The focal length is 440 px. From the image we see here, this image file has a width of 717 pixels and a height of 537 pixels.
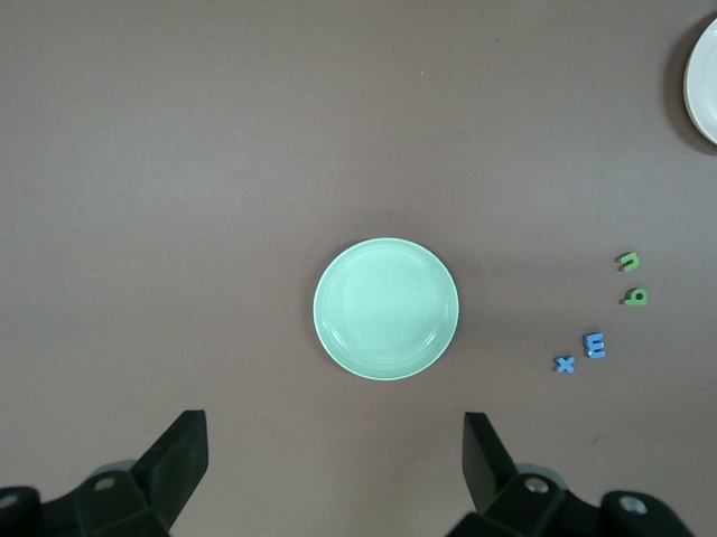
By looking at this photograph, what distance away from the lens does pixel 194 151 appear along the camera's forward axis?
58.3 cm

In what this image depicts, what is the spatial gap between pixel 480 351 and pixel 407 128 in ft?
1.101

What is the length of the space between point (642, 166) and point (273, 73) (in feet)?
1.736

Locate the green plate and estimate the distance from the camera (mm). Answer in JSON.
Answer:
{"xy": [385, 310], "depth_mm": 616}

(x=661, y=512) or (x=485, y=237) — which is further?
(x=485, y=237)

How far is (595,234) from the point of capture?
2.037ft

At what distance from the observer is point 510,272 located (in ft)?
2.043

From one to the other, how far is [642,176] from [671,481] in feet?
1.576

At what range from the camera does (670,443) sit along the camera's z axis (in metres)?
0.670

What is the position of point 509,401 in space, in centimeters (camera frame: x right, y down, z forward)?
(22.0, 19.1, 64.7)

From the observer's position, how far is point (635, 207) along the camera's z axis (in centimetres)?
61.8

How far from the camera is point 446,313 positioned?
2.006 ft

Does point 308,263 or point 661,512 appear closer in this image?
point 661,512

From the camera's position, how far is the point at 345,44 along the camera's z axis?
1.882 feet

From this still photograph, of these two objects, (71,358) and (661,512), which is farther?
(71,358)

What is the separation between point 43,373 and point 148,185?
0.312m

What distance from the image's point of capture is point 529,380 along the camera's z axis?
64.5 centimetres

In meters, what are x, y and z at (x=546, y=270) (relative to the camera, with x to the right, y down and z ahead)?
(0.266, -0.005, 0.625)
